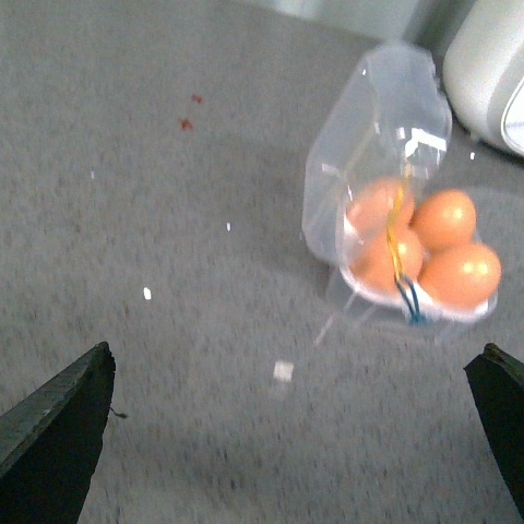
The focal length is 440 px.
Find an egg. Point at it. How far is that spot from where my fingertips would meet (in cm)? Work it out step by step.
Where the fingertips would meet: at (289, 360), depth ≈ 10.2 cm
Egg: at (462, 275), depth ≈ 24.6 cm
Ahead = object depth − fingertip depth = 24.6 − 10.2 = 14.4 cm
Right of the fingertips ≈ 11.0 cm
Down from the fingertips ≈ -1.7 cm
Straight-line distance = √(ahead² + right² + down²) = √(14.4² + 11.0² + (-1.7)²) = 18.2 cm
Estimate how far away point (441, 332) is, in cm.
27.0
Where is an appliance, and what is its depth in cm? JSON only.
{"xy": [522, 60], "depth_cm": 38.8}
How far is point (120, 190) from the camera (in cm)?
30.6
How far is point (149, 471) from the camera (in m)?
0.195
